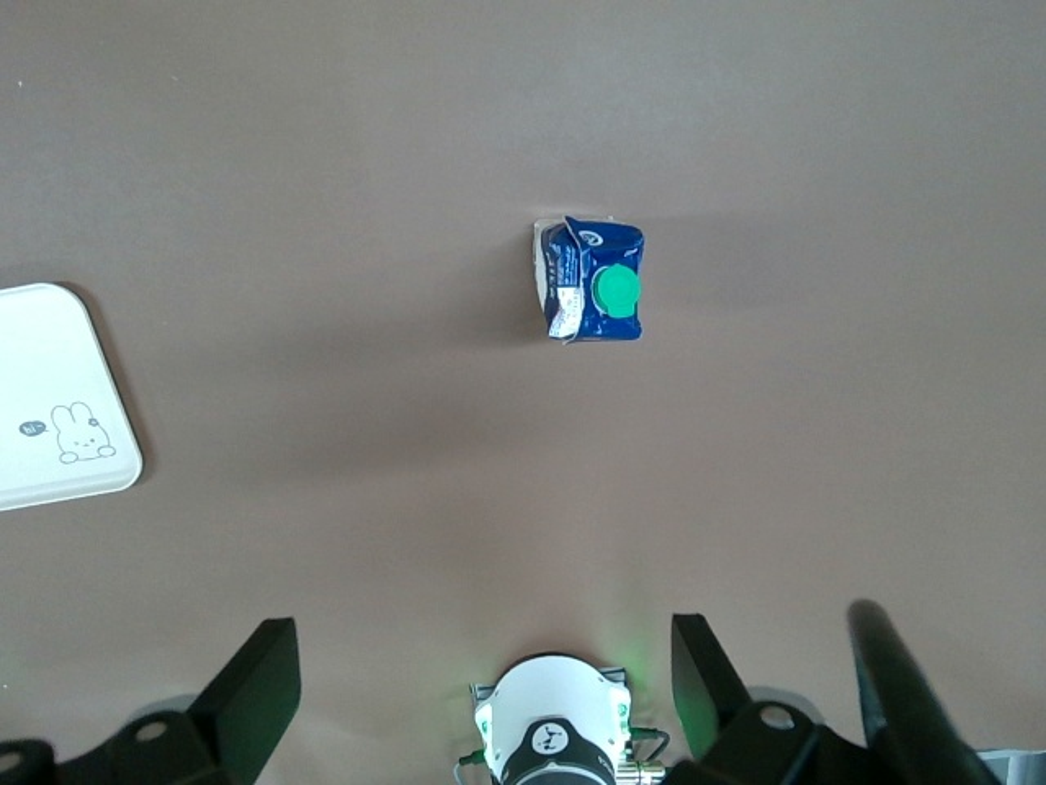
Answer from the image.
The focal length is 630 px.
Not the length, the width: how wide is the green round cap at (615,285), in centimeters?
Maybe 3.1cm.

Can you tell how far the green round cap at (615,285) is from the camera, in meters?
About 0.420m from the camera.

